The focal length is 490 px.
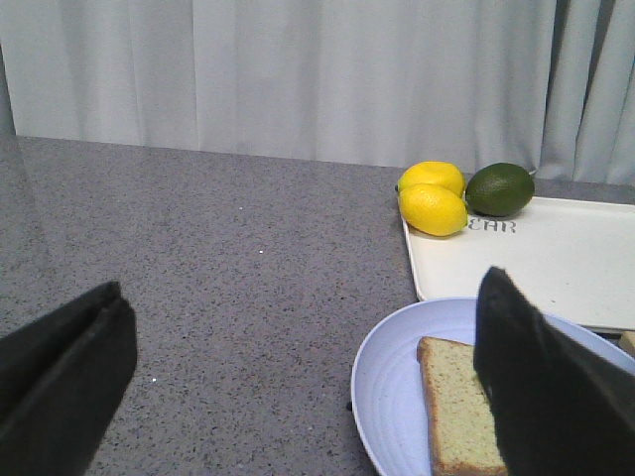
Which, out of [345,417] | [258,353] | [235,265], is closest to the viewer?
[345,417]

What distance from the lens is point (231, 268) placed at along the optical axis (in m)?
0.489

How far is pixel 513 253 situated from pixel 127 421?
1.359 ft

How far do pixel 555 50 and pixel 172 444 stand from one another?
653mm

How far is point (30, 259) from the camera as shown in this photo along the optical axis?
0.483 meters

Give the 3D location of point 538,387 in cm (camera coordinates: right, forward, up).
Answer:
(3.7, 8.2, -2.9)

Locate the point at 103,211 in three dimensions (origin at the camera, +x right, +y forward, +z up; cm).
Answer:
(-25.2, 57.5, 0.5)

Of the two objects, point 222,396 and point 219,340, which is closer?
point 222,396

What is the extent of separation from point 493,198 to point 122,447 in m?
0.463

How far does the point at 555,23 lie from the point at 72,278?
2.135 feet

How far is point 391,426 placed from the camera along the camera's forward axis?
0.330m

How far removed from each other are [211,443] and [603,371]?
295 mm

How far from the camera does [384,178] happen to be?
71.2cm

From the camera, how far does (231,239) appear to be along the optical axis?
1.766ft

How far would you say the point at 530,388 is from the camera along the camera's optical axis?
8.4cm

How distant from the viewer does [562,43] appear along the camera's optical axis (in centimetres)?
65.4

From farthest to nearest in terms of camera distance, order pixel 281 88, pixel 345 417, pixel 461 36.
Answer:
pixel 281 88 → pixel 461 36 → pixel 345 417

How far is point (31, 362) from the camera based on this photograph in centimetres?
6.8

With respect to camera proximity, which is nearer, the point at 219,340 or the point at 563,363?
the point at 563,363

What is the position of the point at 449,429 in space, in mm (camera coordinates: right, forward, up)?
(83, 309, -135)

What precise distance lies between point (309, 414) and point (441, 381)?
3.75 inches

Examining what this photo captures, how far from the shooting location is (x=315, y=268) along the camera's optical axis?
0.497 m

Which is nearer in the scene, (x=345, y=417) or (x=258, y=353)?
(x=345, y=417)
